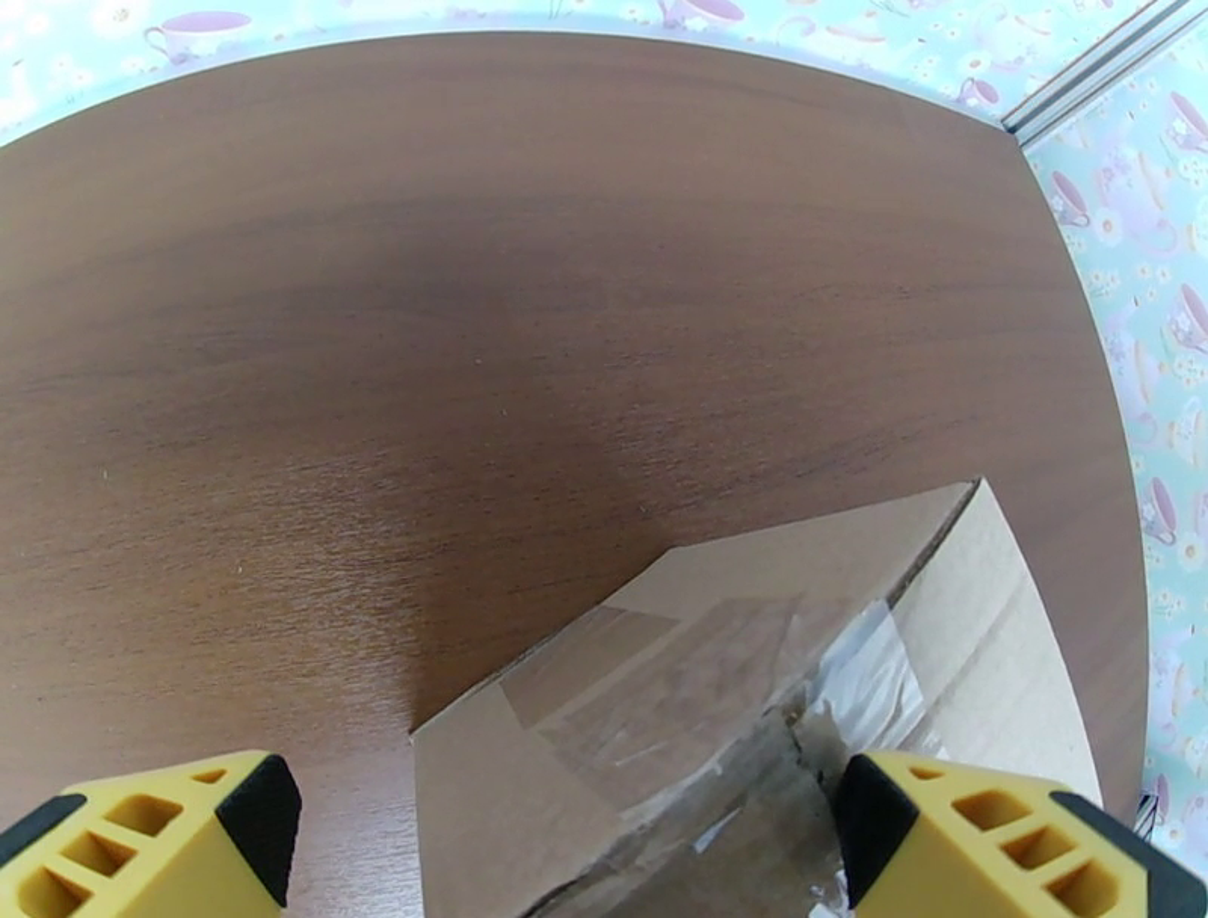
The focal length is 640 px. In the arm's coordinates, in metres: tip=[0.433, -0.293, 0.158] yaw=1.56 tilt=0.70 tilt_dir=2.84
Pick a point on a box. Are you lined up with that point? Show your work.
Box: at (644, 766)
Spot straight below the gripper: (588, 786)
Gap right in the picture ≈ 0.010 m
Gap up in the picture ≈ 0.002 m
Picture right, in the arm's axes = (cos(yaw), sin(yaw)) = (cos(1.56), sin(1.56)) = (0.011, 1.000)
Picture up, in the arm's axes = (-sin(yaw), cos(yaw)) = (-1.000, 0.011)
Move = gap right · picture right + gap up · picture up = 0.010 · (0.011, 1.000) + 0.002 · (-1.000, 0.011) = (-0.002, 0.010) m
Target = tip + move = (0.433, -0.293) + (-0.002, 0.010) = (0.431, -0.283) m
Distance to move = √((-0.002)² + 0.010²) = 0.010 m
Lined up (within 0.02 m)? 0.010 < 0.02, so yes
